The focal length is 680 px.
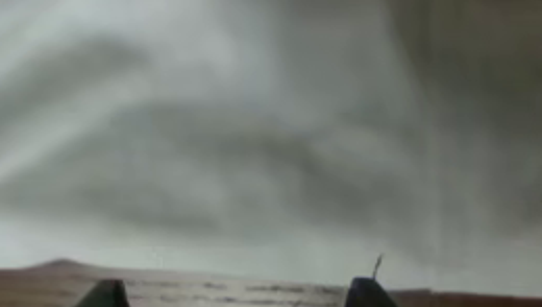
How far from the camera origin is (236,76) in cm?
14.0

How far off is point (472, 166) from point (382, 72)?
0.026 meters

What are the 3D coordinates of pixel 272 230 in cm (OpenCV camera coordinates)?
(0.0, 1.6, 14.7)

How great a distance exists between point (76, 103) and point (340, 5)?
0.061 metres

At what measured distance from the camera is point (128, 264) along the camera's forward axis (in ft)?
0.506

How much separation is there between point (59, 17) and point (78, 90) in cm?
1.6

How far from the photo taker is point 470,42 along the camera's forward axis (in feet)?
0.438

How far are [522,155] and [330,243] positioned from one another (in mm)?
43

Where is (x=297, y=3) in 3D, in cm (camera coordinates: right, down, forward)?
(0.5, -3.0, 13.4)

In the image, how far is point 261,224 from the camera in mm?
147

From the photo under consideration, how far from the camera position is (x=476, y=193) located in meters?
0.141

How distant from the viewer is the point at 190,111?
14.4 centimetres

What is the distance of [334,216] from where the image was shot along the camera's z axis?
5.75 inches

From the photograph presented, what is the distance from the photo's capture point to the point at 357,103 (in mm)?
139

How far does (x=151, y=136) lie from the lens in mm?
146

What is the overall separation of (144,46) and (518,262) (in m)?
0.090

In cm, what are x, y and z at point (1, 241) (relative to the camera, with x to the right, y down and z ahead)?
(-6.1, 2.0, 15.3)

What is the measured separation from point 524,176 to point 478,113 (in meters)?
0.016
